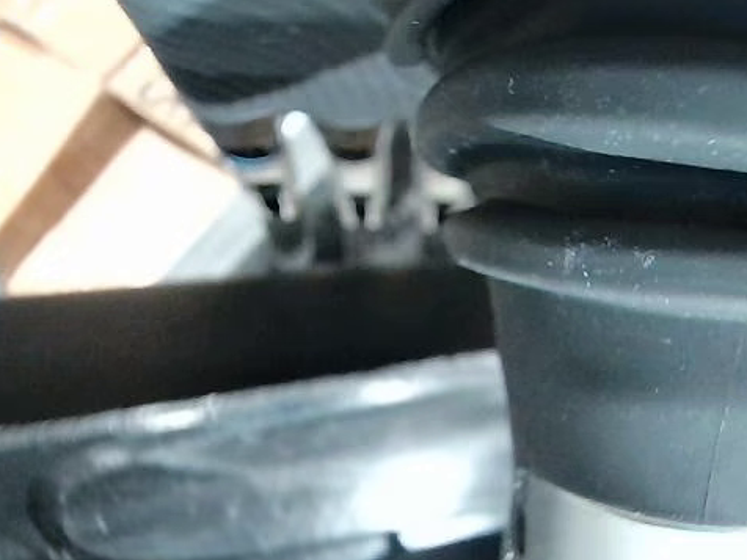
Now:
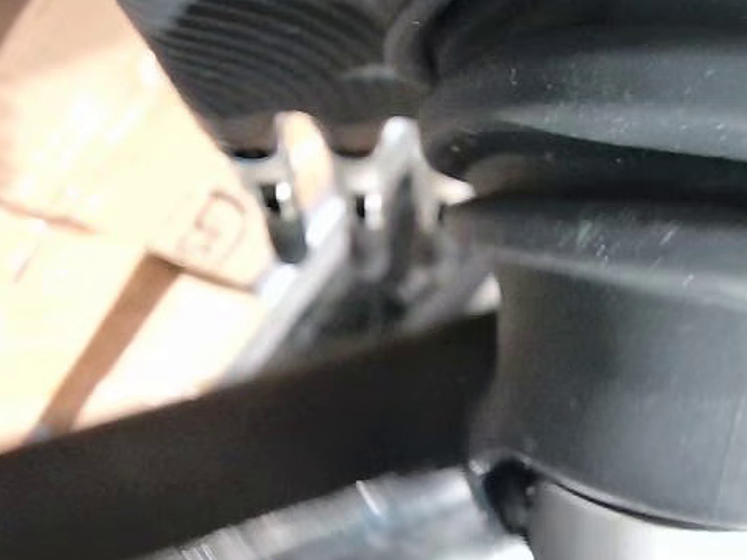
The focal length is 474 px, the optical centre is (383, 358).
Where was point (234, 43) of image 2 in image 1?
on the gripper
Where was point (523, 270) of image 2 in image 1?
on the gripper
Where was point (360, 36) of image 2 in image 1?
on the gripper
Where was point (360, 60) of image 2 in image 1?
on the gripper
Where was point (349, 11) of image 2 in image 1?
on the gripper
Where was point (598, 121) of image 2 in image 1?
on the gripper
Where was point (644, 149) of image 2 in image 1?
on the gripper
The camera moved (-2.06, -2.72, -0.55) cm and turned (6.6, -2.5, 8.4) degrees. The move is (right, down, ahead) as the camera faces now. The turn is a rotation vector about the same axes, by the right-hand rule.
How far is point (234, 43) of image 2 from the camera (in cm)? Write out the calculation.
In image 1: it moves with the camera, so can't triangulate
Depth ~ 7.6 cm
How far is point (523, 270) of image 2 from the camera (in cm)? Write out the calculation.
In image 1: it moves with the camera, so can't triangulate
Depth ~ 6.5 cm
